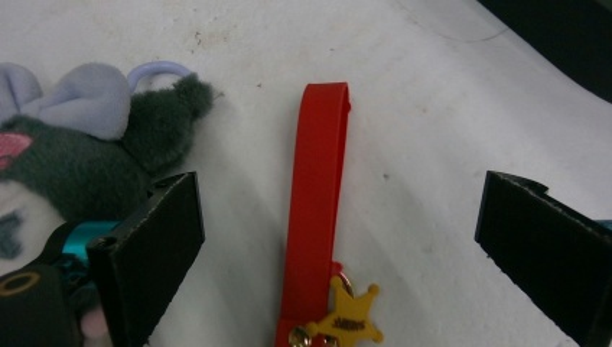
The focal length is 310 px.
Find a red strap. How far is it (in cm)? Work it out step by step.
Pixel: (325, 106)
Endpoints: (304, 324), (329, 84)
Size in pixels = sqrt((329 - 304)^2 + (324 - 84)^2) = 241 px
Real size ≈ 8.9 cm
Distance = focal length * real size / size in pixels = 310 * 8.9 / 241 = 11.4 cm
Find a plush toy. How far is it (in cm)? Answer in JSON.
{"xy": [94, 139], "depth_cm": 9.4}
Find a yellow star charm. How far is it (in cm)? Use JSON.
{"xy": [347, 326], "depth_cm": 10.6}
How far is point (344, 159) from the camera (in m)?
0.130
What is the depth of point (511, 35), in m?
0.147
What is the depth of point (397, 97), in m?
0.138
